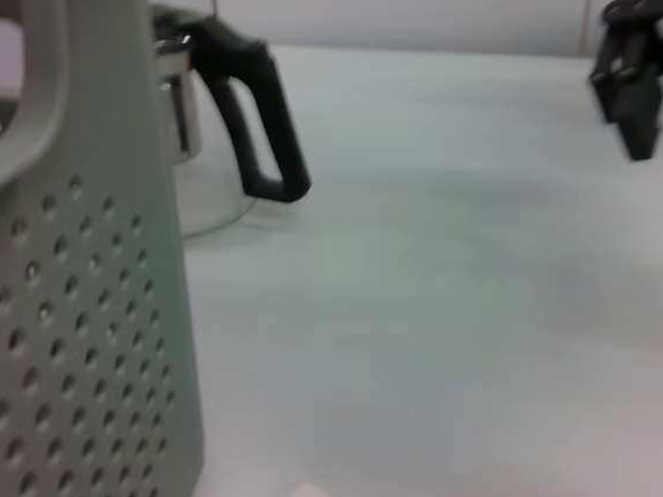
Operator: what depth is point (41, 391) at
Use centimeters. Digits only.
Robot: 15.0
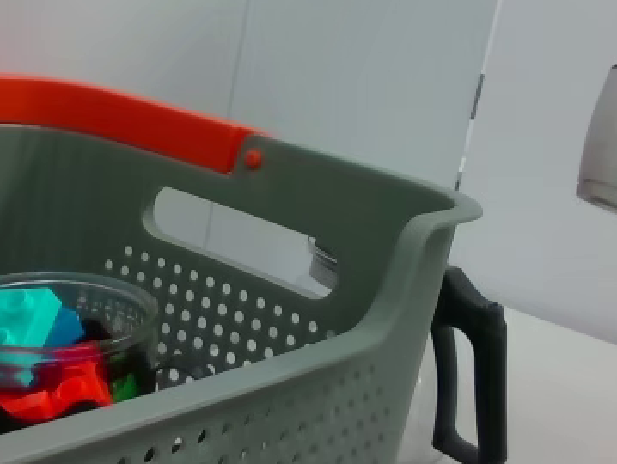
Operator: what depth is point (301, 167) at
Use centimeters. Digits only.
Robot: 46.3
